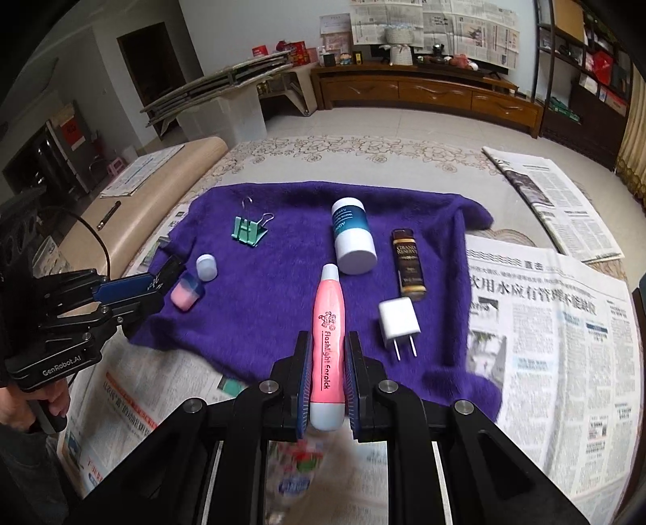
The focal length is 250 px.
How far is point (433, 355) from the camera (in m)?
0.175
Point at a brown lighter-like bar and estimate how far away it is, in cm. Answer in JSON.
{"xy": [410, 267], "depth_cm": 21.5}
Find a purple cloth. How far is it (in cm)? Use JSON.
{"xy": [283, 226], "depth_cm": 28.8}
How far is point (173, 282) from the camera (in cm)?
16.4
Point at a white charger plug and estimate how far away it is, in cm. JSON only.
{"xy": [398, 319], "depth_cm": 17.3}
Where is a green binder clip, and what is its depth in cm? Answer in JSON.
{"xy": [250, 230], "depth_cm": 27.3}
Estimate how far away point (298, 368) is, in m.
0.089
